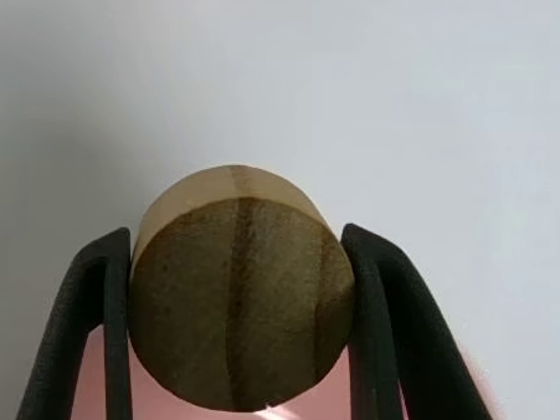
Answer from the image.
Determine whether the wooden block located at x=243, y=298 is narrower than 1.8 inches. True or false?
true

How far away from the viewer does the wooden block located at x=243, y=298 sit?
107 millimetres

